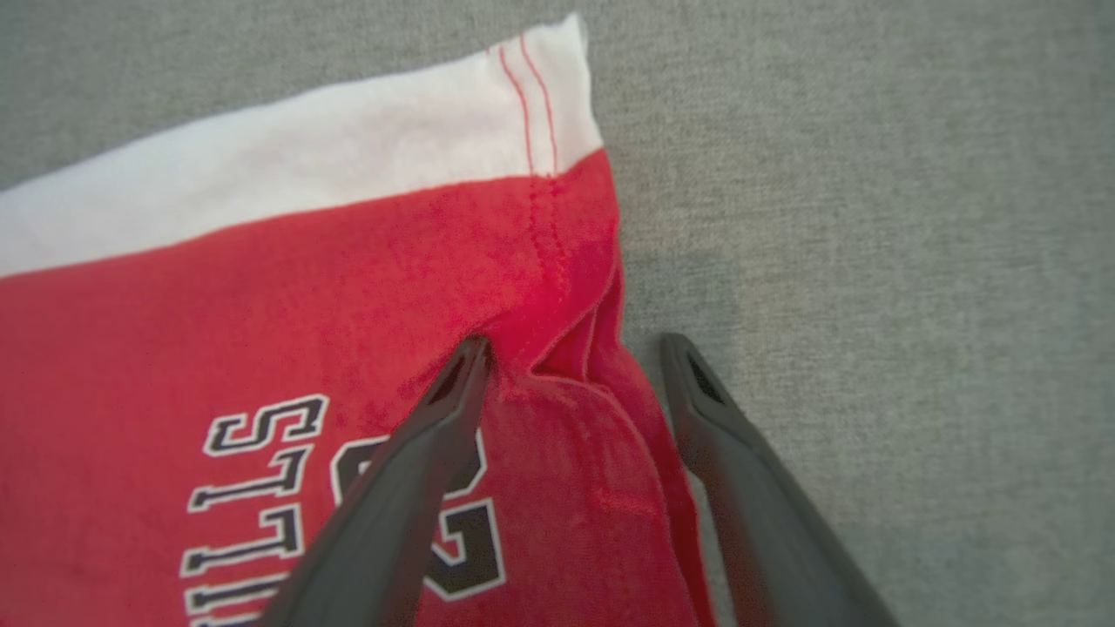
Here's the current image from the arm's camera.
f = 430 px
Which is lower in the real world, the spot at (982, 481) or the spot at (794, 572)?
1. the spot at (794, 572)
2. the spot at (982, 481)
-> 2.
